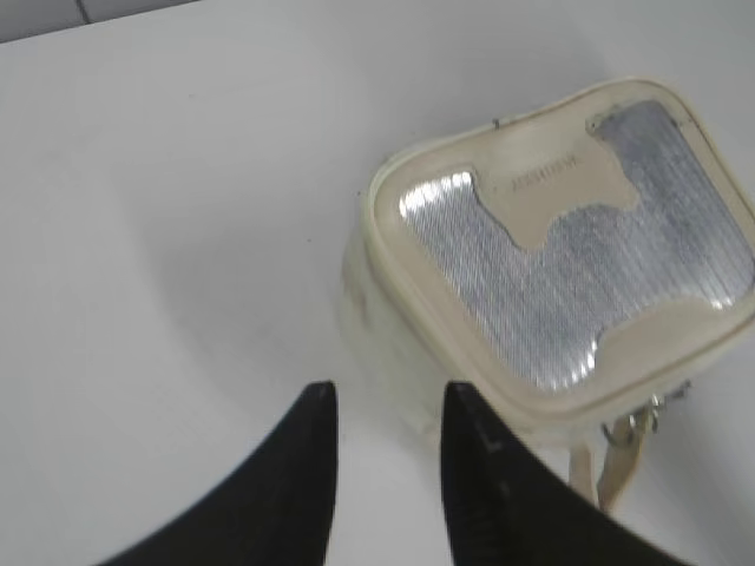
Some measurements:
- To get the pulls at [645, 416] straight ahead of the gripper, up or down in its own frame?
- down
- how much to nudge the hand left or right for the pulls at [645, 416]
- right: 160 mm
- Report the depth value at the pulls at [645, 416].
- about 359 mm
